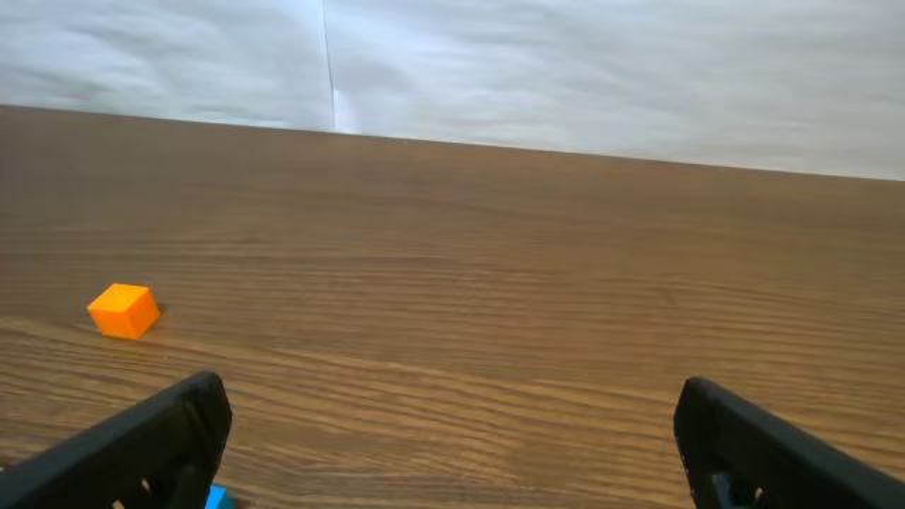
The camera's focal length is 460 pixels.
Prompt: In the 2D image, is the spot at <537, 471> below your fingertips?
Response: Yes.

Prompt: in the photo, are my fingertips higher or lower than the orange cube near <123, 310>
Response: In the photo, the fingertips appear lower than the orange cube near <123, 310>.

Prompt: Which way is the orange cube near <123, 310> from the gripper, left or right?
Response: It's left for the orange cube near <123, 310>.

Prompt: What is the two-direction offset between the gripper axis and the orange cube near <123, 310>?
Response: Move 0.221 m to the left and 0.101 m down.

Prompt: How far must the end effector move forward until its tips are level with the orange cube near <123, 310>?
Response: That'd be 0.176 m.

